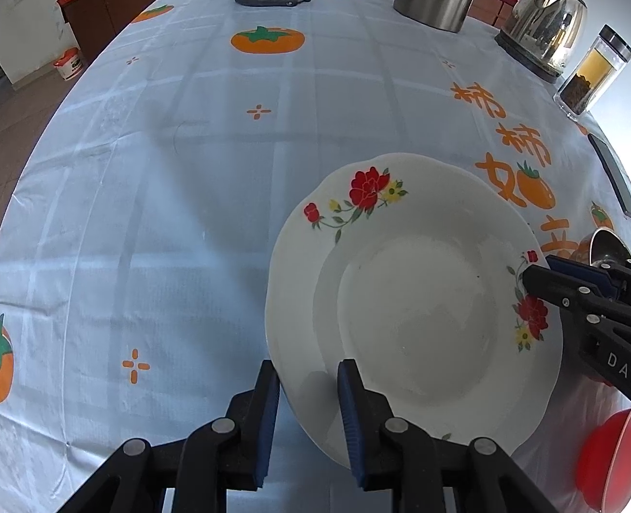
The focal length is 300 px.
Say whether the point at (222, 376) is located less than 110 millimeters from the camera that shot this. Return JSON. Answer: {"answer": false}
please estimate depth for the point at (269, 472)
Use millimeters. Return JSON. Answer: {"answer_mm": 133}
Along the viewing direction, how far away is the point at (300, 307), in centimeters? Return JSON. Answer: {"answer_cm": 12.8}
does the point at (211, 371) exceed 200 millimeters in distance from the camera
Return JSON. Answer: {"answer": false}
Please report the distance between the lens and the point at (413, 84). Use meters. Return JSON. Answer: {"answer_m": 0.274}
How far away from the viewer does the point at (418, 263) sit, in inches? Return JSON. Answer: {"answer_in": 6.6}
